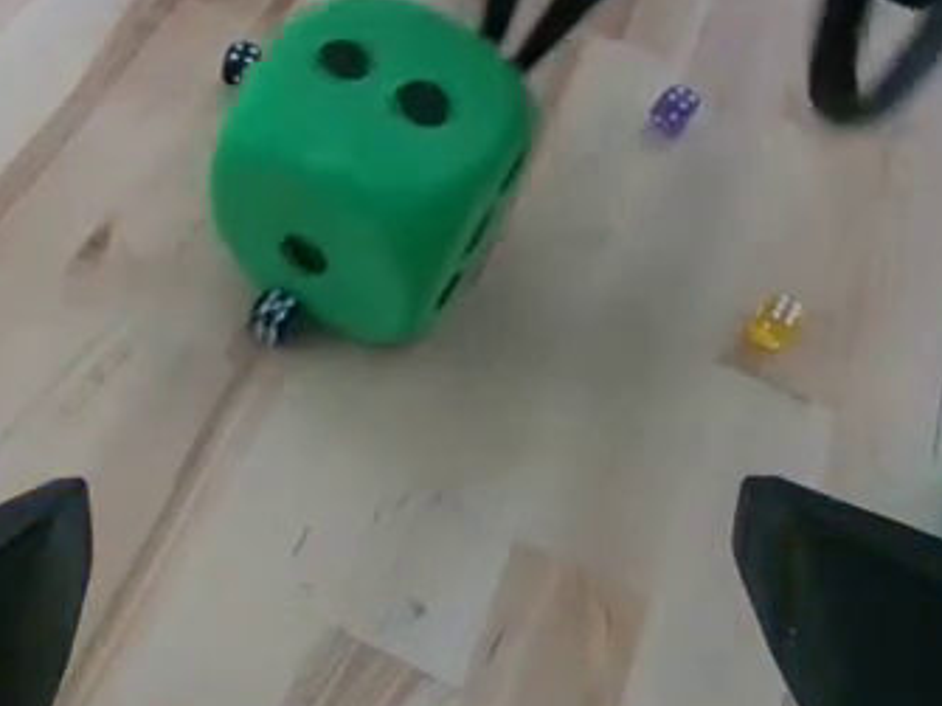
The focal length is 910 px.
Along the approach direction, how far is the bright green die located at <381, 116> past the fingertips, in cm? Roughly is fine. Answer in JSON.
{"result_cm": 17}

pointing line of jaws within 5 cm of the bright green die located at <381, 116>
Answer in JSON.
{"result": true}

